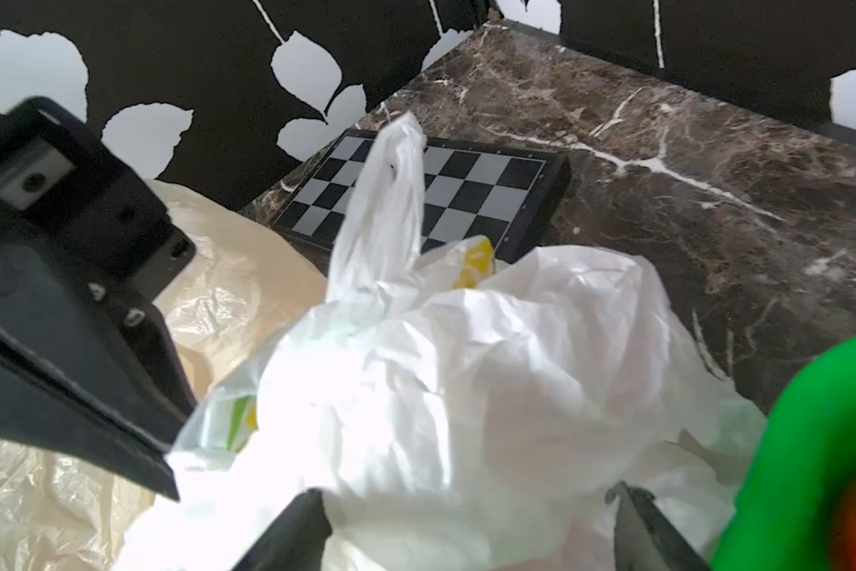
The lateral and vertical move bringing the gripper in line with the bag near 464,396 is 0cm to the left and 2cm up.
